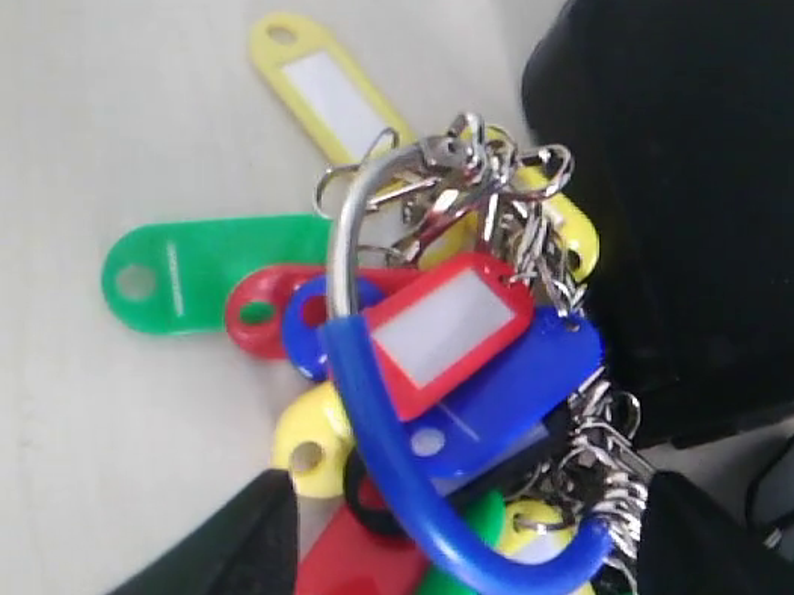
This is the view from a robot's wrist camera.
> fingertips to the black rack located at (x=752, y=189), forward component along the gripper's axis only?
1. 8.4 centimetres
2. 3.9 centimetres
2.
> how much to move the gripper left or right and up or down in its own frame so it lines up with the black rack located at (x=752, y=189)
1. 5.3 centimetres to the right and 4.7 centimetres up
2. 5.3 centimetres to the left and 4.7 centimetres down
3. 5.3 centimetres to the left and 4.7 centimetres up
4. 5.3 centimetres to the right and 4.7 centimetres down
1.
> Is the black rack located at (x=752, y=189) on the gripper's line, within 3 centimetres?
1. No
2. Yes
1.
